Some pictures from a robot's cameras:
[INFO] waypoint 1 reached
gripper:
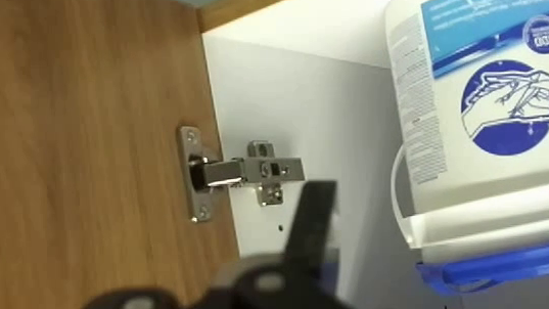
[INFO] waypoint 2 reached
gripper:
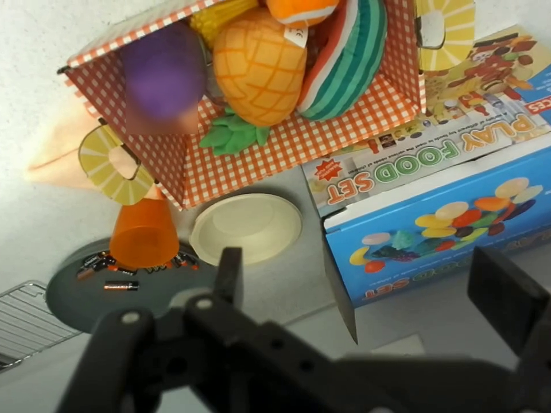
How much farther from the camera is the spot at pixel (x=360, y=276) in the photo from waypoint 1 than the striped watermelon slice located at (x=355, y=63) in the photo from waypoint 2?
0.229 meters

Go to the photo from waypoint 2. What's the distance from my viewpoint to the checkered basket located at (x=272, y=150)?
0.437 meters

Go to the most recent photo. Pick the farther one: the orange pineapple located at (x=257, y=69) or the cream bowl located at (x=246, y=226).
the cream bowl

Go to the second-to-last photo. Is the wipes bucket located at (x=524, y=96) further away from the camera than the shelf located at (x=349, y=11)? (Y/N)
N

